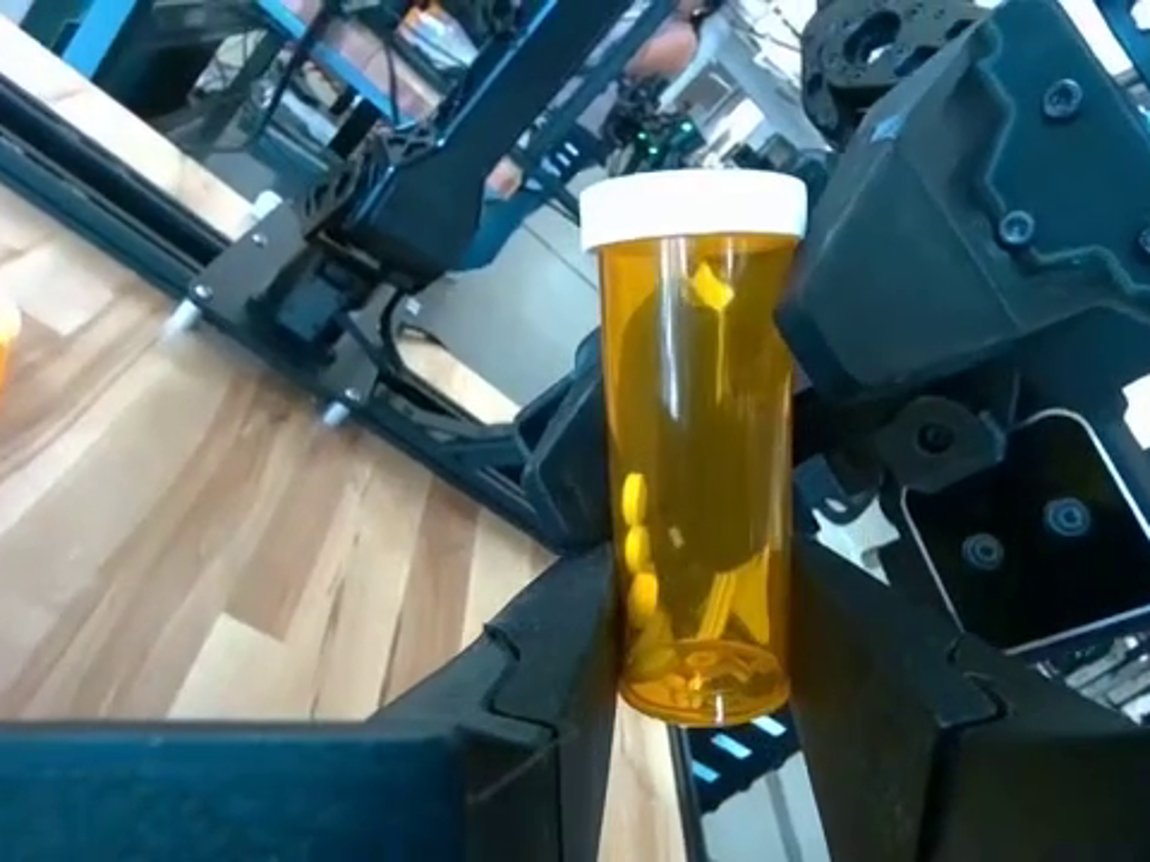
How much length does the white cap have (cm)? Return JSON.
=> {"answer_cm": 3}
